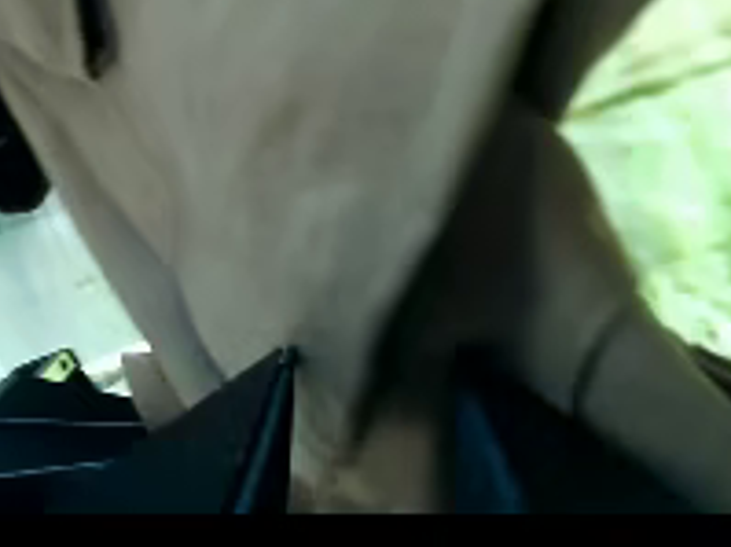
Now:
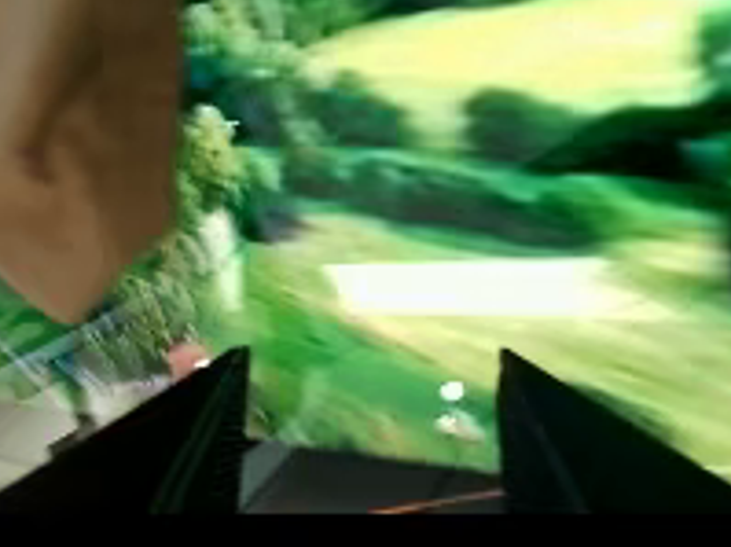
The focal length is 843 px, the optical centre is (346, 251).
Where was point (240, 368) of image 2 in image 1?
on the gripper
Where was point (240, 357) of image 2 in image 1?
on the gripper
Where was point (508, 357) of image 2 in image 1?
on the gripper
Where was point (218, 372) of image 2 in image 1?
on the gripper
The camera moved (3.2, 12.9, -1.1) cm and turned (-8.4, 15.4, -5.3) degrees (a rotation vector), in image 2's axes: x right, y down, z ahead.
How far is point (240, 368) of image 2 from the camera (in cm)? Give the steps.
In image 1: it moves with the camera, so can't triangulate
Estimated depth ≈ 15.6 cm
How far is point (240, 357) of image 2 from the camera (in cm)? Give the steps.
In image 1: it moves with the camera, so can't triangulate
Estimated depth ≈ 16.0 cm
